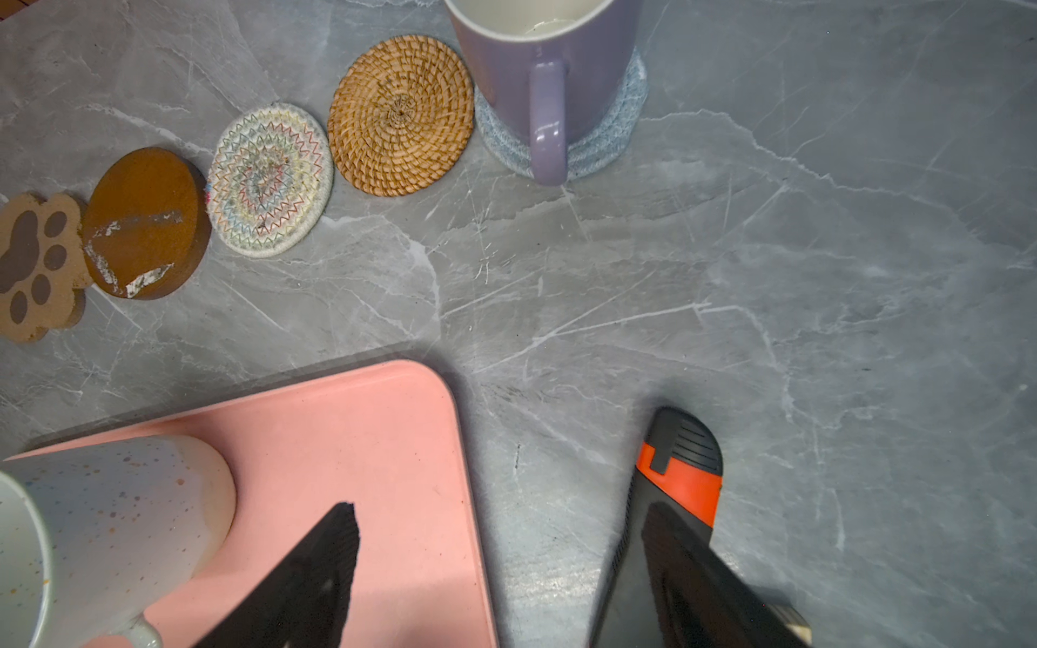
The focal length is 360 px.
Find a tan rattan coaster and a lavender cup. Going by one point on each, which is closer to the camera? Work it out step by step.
Tan rattan coaster: pixel (401, 115), depth ≈ 24.5 cm
Lavender cup: pixel (545, 52), depth ≈ 14.0 cm
Comparison: 14.0 < 24.5
Closer: lavender cup
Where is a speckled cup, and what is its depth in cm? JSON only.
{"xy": [116, 514], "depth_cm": 17.3}
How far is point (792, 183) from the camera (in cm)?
19.8
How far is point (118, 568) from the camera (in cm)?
17.0
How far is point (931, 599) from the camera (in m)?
0.168
